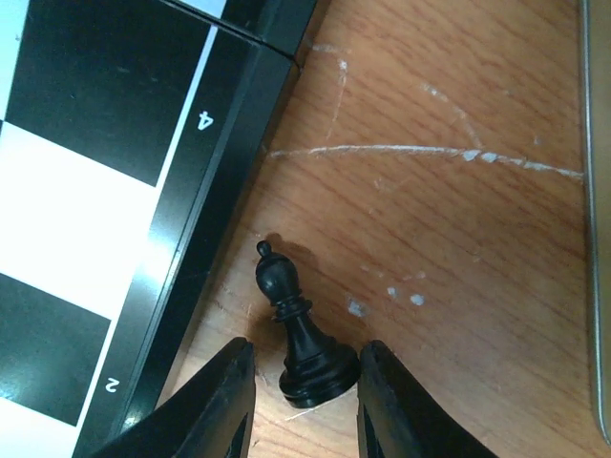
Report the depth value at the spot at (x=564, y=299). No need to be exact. 9 cm.
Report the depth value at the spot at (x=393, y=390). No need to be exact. 6 cm.
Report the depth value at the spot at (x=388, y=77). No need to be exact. 8 cm.
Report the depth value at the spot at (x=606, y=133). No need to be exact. 7 cm.
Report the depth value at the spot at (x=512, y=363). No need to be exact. 9 cm.
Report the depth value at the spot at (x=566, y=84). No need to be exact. 8 cm.
